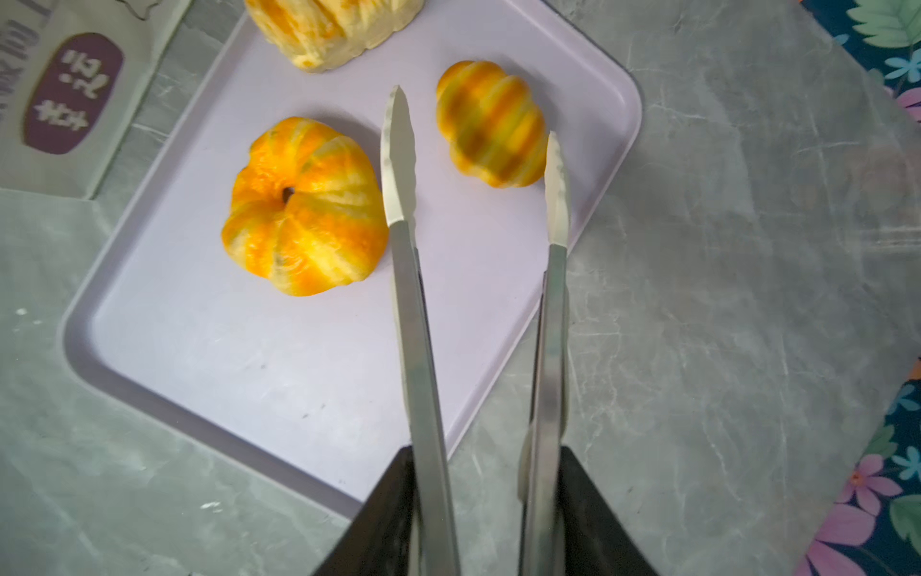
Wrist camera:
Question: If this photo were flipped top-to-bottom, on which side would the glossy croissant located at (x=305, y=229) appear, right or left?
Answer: Left

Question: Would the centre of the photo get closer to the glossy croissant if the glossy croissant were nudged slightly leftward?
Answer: No

